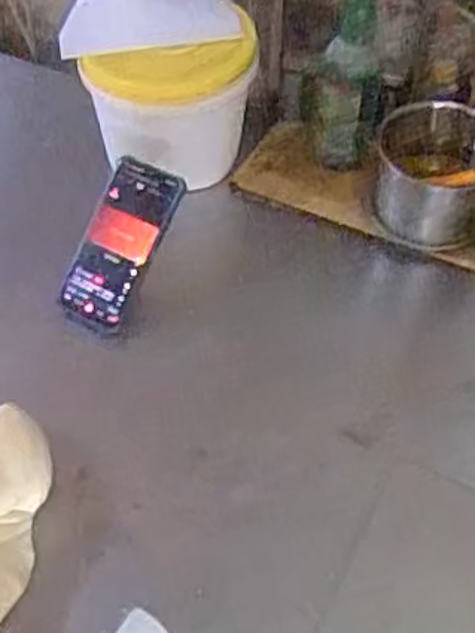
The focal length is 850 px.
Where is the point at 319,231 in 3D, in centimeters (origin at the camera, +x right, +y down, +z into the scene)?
(9.3, -9.7, 97.0)

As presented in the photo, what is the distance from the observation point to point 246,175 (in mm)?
1010

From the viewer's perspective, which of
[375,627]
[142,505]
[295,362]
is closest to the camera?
[375,627]

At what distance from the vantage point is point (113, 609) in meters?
0.67

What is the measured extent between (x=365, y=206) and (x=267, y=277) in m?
0.14

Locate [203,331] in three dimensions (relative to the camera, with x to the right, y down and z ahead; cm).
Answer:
(-3.5, 1.5, 87.8)

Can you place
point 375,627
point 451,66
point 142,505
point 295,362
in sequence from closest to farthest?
point 375,627 < point 142,505 < point 295,362 < point 451,66

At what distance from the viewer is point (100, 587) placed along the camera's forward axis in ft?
2.26

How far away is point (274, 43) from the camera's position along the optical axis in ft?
3.28

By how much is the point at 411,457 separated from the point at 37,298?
0.41 metres

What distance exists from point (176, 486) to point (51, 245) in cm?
32.5

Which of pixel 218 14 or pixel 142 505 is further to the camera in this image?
pixel 218 14

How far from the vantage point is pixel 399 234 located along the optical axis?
93.1 cm

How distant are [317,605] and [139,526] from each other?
0.16m

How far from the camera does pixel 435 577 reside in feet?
2.24

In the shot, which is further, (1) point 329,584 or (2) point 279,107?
(2) point 279,107

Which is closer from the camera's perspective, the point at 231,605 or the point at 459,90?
the point at 231,605

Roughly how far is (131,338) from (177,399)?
93 millimetres

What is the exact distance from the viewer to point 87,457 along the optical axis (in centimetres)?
77.1

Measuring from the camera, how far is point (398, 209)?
93.1cm

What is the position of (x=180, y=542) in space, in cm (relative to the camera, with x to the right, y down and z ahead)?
(-4.7, 18.8, 71.2)

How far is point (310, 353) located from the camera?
2.818ft

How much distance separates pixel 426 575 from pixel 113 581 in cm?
24.9
